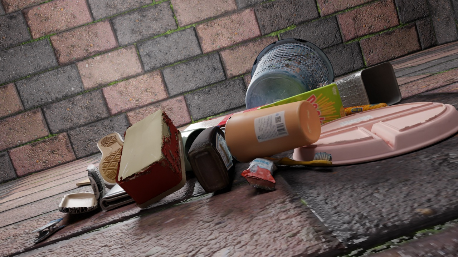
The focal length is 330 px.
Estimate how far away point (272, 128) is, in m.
0.432
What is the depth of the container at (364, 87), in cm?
73.3
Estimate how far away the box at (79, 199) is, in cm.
60.8
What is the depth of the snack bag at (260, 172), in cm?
43.0
